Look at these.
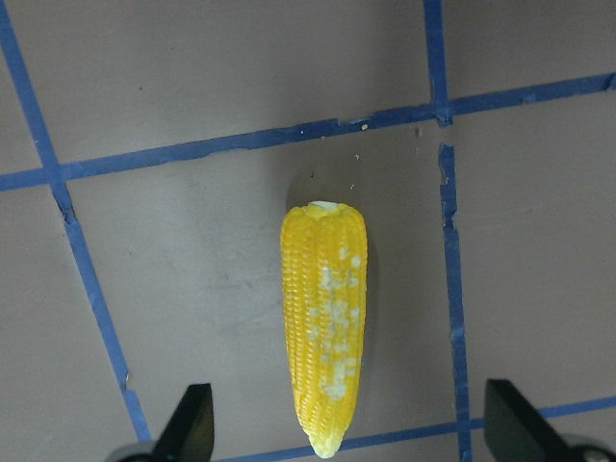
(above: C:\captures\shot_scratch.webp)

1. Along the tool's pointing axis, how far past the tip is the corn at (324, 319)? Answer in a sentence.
The forward distance from the fingertips along the gripper's pointing direction to the corn at (324, 319) is 76 mm.
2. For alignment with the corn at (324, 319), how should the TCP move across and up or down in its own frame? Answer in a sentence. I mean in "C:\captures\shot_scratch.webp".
Centering the claw on the corn at (324, 319) means moving it 5 mm to the left and 4 mm up.
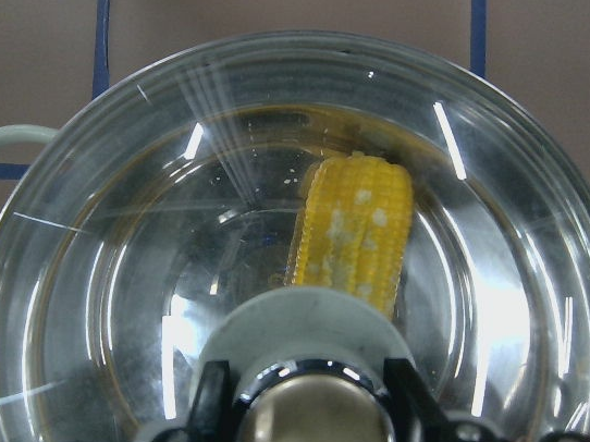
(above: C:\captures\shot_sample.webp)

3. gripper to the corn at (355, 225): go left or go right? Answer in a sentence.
The corn at (355, 225) is positioned to the gripper's right.
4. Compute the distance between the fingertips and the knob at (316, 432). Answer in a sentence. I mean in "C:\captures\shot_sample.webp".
Distance from the claw tips to the knob at (316, 432) is estimated at 36 mm.
